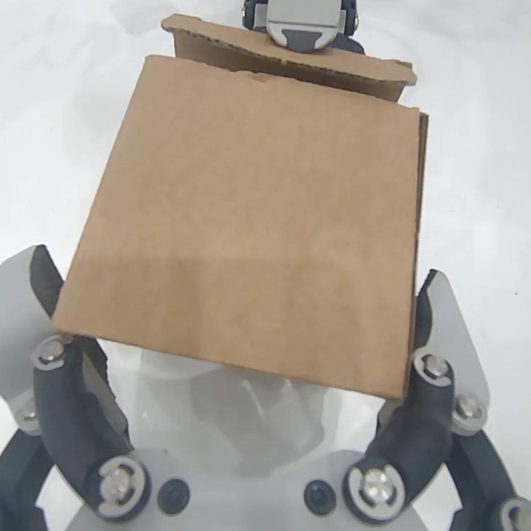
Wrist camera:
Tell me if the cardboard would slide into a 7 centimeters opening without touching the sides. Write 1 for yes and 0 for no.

0

